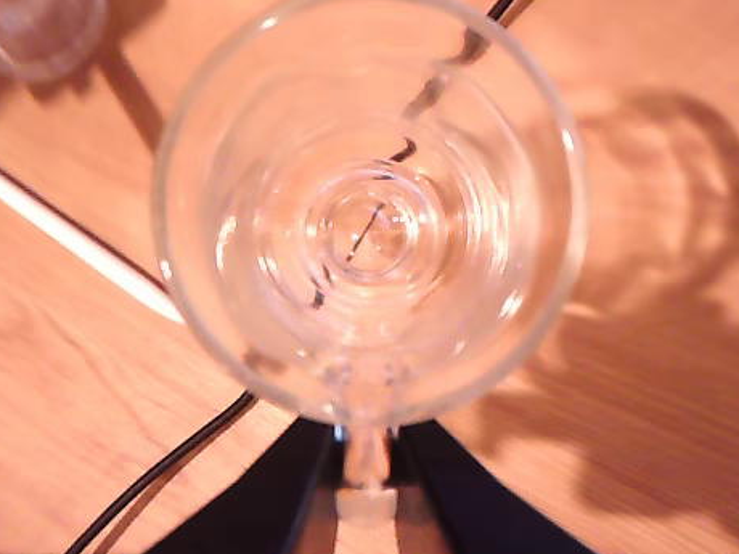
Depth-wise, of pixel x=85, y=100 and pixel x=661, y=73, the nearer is pixel x=661, y=73.
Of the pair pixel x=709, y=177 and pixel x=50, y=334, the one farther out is pixel x=50, y=334.
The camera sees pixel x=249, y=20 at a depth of 0.269 metres.
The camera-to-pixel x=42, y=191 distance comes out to 0.284 metres.
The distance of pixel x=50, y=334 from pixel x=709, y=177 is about 0.238 metres.
